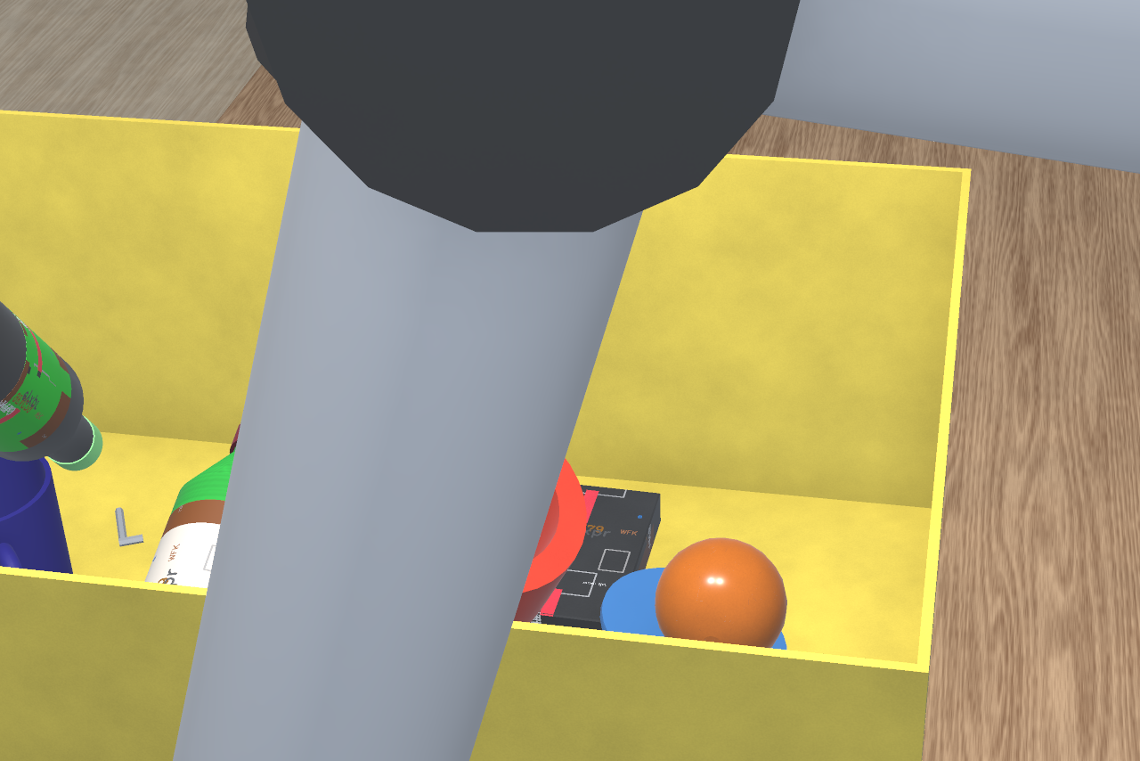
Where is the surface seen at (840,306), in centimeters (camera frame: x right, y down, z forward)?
(14.8, -4.1, 110.4)

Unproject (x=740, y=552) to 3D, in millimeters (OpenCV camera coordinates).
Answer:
(85, 86, 1003)

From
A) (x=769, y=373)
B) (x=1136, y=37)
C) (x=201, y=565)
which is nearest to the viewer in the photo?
(x=1136, y=37)

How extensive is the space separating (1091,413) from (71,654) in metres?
0.691

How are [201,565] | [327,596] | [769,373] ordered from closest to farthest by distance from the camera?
1. [327,596]
2. [201,565]
3. [769,373]

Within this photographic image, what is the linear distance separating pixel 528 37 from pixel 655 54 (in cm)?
2.6

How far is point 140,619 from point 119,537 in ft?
1.266

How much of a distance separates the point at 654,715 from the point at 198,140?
51.3cm

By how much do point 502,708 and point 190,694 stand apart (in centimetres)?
22.2

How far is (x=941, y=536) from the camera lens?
1.149 m

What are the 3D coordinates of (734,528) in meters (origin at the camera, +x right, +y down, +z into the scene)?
(0.094, 0.085, 1.154)

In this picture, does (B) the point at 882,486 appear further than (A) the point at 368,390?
Yes

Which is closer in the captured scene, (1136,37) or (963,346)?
(1136,37)

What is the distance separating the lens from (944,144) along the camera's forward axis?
156.6 cm

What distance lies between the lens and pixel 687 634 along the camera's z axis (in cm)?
99.7

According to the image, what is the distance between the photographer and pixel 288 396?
19.24 inches

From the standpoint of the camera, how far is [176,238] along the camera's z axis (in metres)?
1.169

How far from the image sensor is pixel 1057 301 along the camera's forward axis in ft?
4.469

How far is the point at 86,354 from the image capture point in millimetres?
1229

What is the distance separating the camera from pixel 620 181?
1.363ft

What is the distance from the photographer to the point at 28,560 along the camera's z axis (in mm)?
1046

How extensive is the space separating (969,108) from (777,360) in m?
0.709
